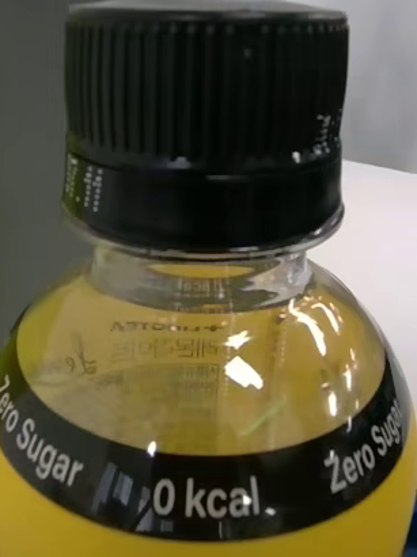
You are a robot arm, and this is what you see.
In this picture, how far from the camera is the point at (352, 112)? Roughly is fine. ~94 cm.
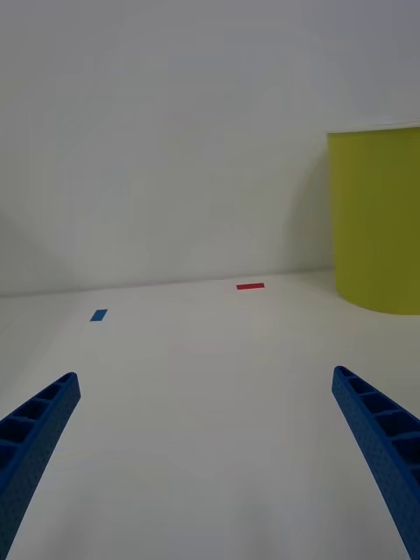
In this picture, how far from the camera is the light green bin at (381, 220)? Roughly is fine. ~40 cm.
